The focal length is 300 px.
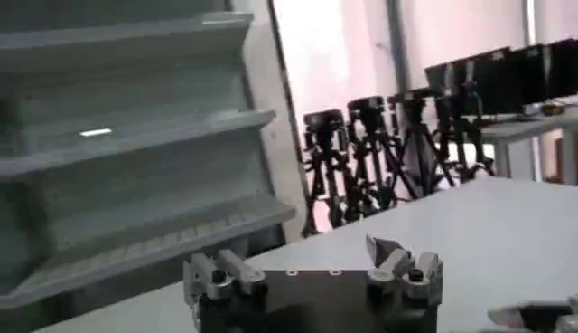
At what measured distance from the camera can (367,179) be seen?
134.8 cm

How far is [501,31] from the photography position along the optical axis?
2226 millimetres

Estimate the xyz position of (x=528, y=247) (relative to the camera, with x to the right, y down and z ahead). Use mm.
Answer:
(361, 116, 446)

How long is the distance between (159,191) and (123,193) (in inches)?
5.43

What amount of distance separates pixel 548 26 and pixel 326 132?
2347mm

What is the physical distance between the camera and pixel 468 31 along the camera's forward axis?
6.924ft

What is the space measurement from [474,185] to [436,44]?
1620 millimetres

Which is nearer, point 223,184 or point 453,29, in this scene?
point 223,184

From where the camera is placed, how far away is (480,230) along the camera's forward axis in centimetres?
52.6

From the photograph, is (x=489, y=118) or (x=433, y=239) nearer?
(x=433, y=239)

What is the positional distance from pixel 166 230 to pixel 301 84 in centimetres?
102.6

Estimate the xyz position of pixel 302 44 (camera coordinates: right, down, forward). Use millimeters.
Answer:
(73, -701, 1666)

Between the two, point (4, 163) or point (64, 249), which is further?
point (64, 249)

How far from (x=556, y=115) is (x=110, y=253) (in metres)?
2.35

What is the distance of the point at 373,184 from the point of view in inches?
54.54

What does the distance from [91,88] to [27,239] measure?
1.980 ft

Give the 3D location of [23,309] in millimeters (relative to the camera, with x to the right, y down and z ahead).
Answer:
(-849, 440, 945)

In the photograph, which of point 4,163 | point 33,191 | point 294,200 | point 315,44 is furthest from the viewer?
point 315,44

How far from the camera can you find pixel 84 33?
88.4 cm

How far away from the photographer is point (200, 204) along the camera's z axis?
1333 millimetres

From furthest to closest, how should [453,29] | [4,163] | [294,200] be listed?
[453,29], [294,200], [4,163]

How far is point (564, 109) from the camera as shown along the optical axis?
1751 millimetres

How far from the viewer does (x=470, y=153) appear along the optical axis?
1.57 metres
